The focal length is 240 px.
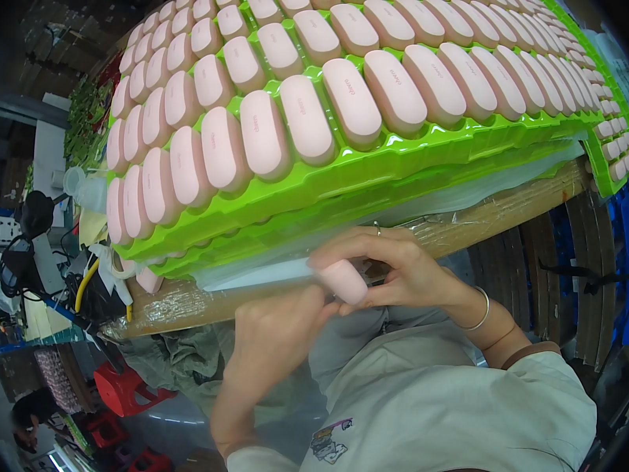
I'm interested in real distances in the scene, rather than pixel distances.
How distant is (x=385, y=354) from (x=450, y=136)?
343mm

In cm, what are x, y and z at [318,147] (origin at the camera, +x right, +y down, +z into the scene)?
(0.2, -5.0, 13.2)

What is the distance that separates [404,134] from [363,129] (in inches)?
1.19

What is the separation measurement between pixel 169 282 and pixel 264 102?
0.27m

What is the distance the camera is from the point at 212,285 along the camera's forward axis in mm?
259

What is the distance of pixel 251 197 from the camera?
5.91 inches

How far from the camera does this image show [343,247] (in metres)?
0.17

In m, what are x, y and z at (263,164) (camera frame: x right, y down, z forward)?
(-0.030, -0.042, 0.136)

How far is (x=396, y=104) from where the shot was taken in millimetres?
122

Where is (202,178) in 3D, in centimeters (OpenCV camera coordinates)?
(-7.4, -3.9, 14.7)

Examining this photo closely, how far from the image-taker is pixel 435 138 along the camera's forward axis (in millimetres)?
130

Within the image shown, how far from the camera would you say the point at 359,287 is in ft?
0.58

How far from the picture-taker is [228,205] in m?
0.15

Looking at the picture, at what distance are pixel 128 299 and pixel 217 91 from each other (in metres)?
0.34

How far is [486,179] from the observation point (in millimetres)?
192

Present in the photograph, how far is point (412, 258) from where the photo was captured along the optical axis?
0.567 ft
